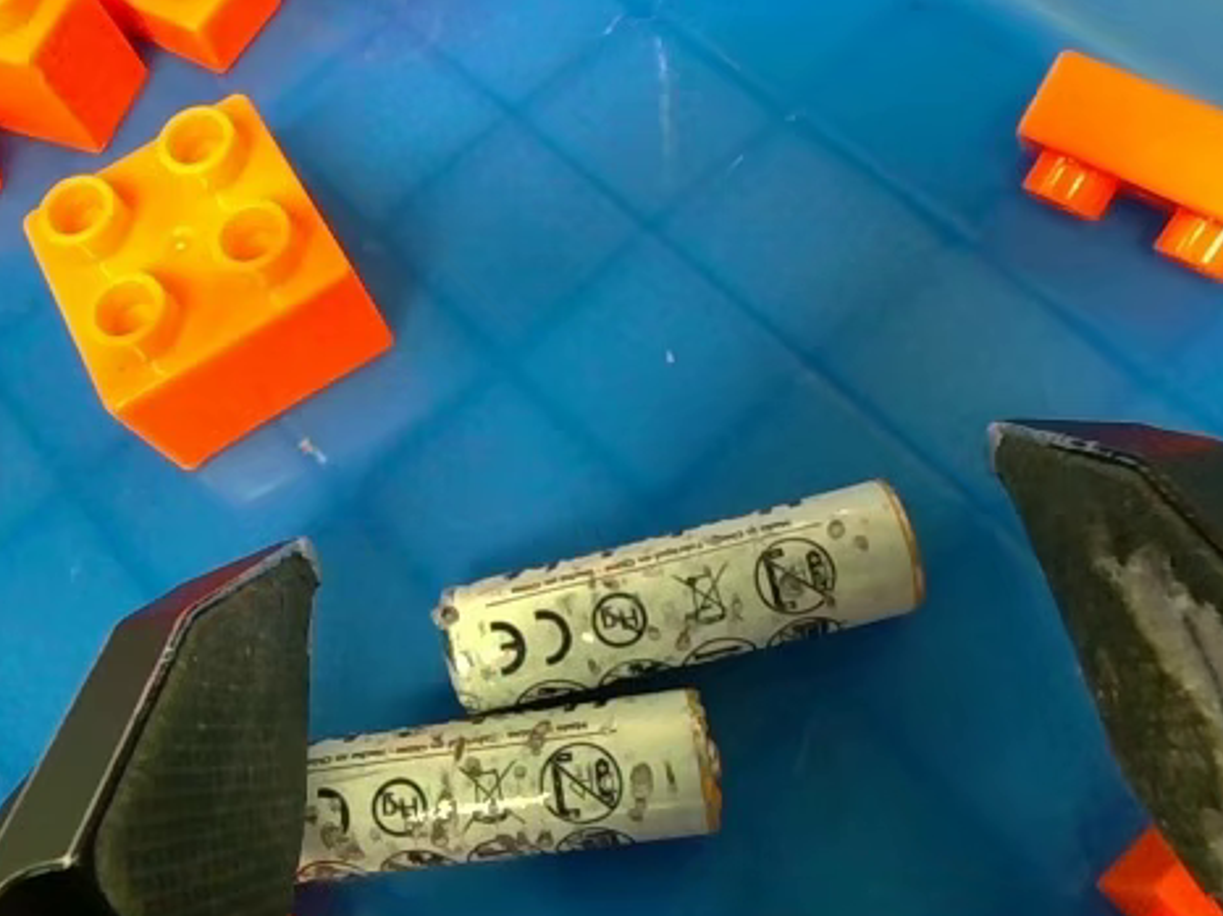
- Point to any batteries.
- (678, 594)
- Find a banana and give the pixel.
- I can't tell, because I don't see any banana.
